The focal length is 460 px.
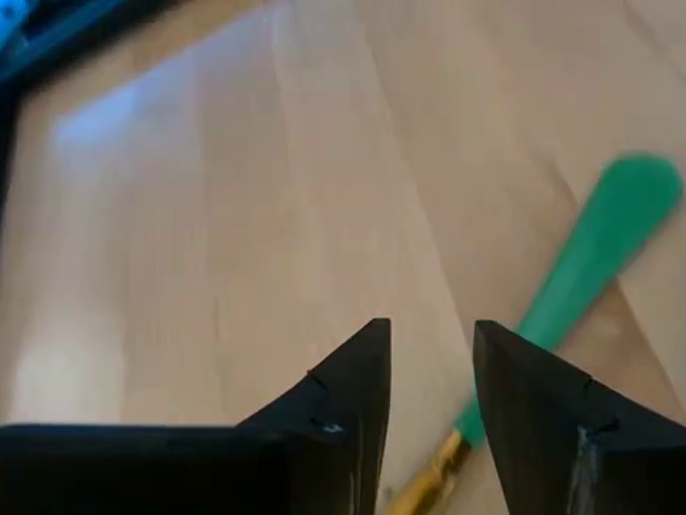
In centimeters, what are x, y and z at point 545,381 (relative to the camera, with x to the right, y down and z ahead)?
(3.2, 1.9, 7.0)

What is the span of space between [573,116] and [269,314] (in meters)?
0.127

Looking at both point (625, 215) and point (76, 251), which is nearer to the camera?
point (625, 215)

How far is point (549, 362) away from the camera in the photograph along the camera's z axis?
7.8 cm

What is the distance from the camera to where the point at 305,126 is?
0.201 meters

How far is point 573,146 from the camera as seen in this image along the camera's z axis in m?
0.146

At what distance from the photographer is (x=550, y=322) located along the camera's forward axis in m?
0.127

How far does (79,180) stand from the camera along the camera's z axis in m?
0.259

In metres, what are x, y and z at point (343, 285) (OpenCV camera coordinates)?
(0.001, 0.010, 0.164)

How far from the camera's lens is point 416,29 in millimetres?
195

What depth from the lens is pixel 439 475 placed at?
0.127 m

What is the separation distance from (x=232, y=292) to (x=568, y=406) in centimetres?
14.4

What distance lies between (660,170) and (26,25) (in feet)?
1.336

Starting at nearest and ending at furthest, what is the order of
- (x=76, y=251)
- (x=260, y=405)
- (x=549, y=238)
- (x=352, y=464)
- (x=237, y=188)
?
(x=352, y=464)
(x=549, y=238)
(x=260, y=405)
(x=237, y=188)
(x=76, y=251)

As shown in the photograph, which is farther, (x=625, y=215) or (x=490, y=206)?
(x=490, y=206)

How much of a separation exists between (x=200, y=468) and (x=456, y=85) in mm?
170

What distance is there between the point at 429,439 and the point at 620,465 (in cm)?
9.0

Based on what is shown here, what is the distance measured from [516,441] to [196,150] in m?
0.198

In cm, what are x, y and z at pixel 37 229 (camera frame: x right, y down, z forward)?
(-16.3, -1.5, 25.8)

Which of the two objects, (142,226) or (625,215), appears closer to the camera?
(625,215)

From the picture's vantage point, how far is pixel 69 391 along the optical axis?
0.203m

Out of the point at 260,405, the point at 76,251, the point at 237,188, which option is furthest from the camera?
the point at 76,251

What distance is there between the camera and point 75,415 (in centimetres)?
19.7
